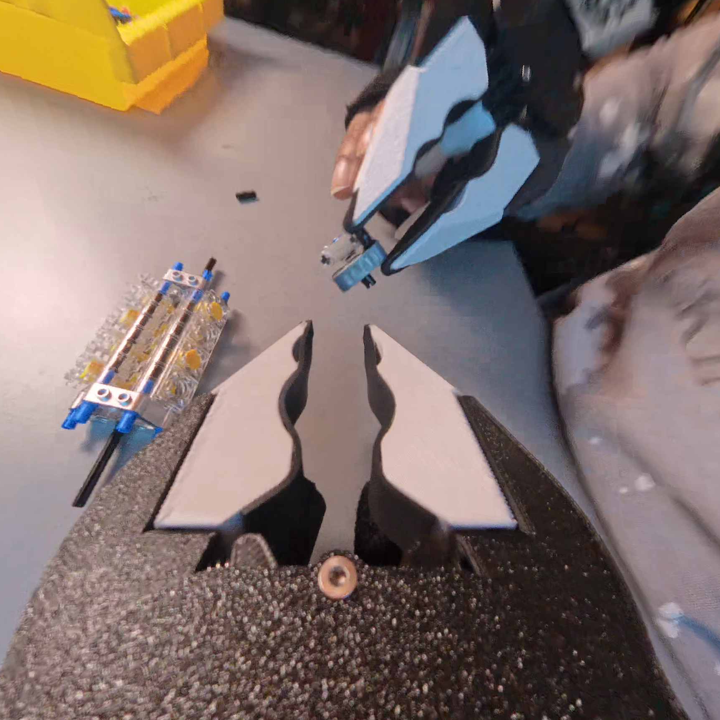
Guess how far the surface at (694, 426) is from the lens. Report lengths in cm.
18.0 cm
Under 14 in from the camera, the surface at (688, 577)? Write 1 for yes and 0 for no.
1
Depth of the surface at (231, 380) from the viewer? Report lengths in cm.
9.9 cm
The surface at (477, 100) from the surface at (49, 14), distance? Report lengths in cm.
30.0 cm
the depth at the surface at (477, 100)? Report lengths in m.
0.146 m
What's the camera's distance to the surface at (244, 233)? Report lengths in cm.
24.3 cm
